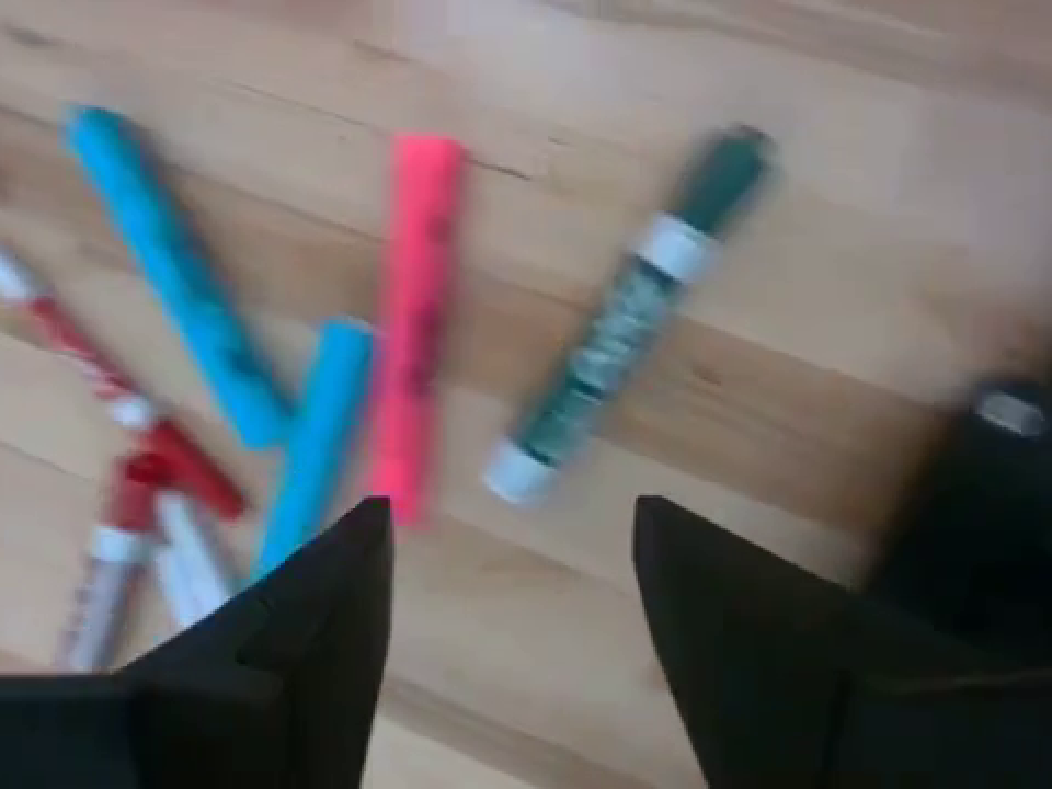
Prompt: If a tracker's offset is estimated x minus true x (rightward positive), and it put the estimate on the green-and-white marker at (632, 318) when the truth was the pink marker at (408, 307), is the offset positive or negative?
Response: positive

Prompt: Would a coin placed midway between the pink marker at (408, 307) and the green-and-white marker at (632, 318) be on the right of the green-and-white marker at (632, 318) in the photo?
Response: no

